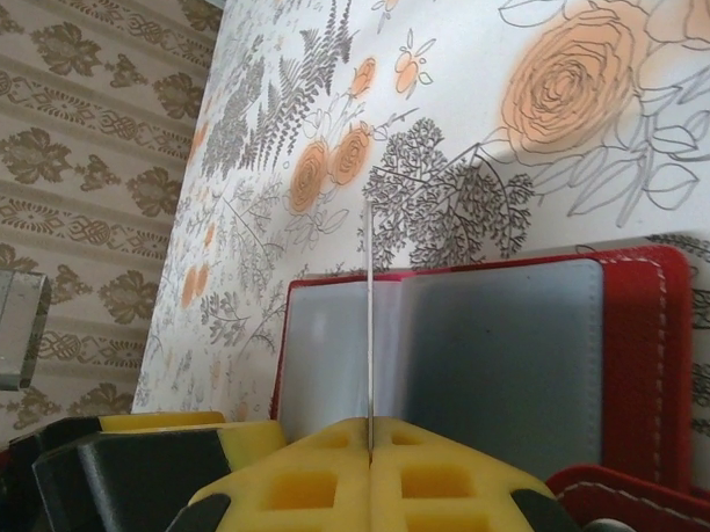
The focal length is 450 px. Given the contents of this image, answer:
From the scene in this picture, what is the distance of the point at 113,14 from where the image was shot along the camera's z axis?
1.930 ft

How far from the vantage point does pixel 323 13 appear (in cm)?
27.7

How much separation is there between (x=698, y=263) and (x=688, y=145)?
0.080ft

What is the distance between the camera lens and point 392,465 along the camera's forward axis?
0.230 ft

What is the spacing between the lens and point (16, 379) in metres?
0.15

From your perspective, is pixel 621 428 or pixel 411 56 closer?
pixel 621 428

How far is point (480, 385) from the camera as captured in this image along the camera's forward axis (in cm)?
10.2

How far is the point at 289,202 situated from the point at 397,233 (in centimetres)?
10.8

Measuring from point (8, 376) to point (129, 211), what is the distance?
477 millimetres

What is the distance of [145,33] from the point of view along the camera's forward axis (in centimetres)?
60.9

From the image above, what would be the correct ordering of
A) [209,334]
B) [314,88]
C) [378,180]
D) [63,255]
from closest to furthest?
[378,180] < [314,88] < [209,334] < [63,255]

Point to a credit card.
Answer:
(369,326)

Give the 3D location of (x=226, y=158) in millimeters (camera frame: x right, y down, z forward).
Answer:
(-111, -93, 394)

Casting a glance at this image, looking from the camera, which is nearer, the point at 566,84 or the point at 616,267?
the point at 616,267

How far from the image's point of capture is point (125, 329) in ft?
1.88

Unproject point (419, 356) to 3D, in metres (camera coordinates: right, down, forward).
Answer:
(0.017, 0.024, 0.120)

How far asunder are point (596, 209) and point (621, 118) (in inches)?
0.84

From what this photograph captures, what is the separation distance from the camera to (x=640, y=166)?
0.09 m
